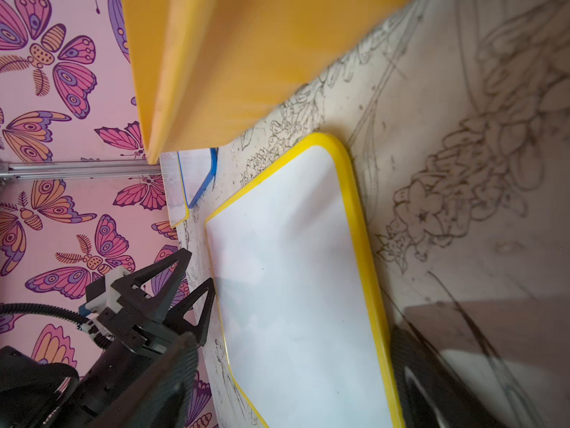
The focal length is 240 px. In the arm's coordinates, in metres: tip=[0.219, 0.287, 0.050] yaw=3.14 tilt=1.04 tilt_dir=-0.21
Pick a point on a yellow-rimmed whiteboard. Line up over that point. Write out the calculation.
Yellow-rimmed whiteboard: pixel (305, 327)
Spot straight below the gripper: (359, 315)
Error right in the picture ≈ -0.036 m
Error up in the picture ≈ -0.031 m
Picture right, in the arm's axes = (cos(yaw), sin(yaw)) = (cos(3.14), sin(3.14)) = (-1.000, 0.002)
Picture up, in the arm's axes = (-sin(yaw), cos(yaw)) = (-0.002, -1.000)
Move = error right * picture right + error up * picture up = -0.036 * (-1.000, 0.002) + (-0.031) * (-0.002, -1.000) = (0.036, 0.031) m
Target = tip + move = (0.219, 0.287) + (0.036, 0.031) = (0.255, 0.318) m
Length of the move = sqrt(0.036^2 + 0.031^2) = 0.048 m
Lined up to begin with (within 0.02 m)? 0.048 >= 0.02, so no
